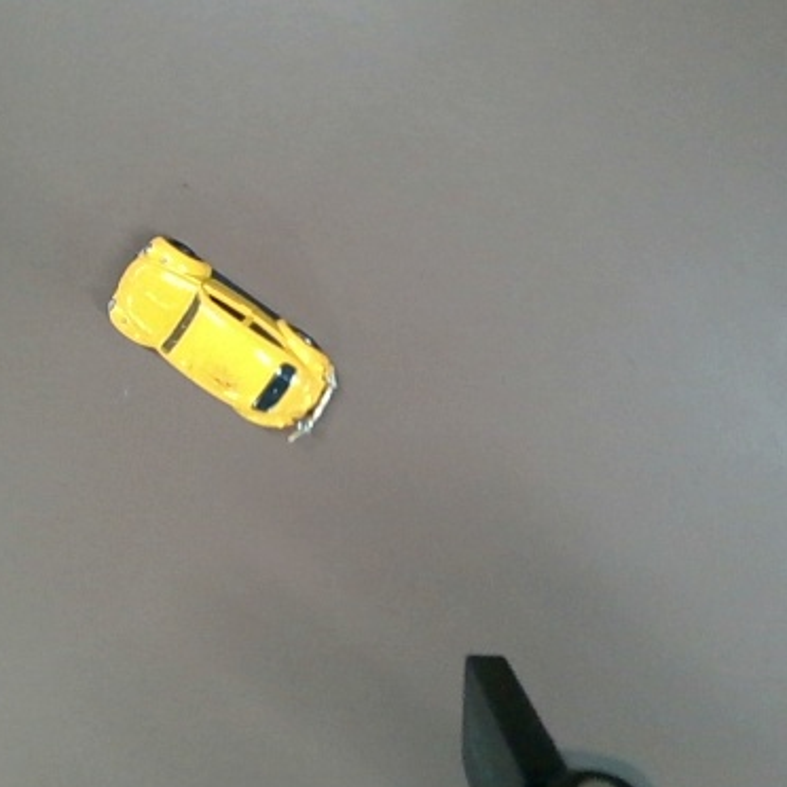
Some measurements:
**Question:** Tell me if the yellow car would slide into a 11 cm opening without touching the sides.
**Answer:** Yes.

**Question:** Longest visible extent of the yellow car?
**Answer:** 11 cm.

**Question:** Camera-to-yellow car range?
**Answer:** 36 cm.

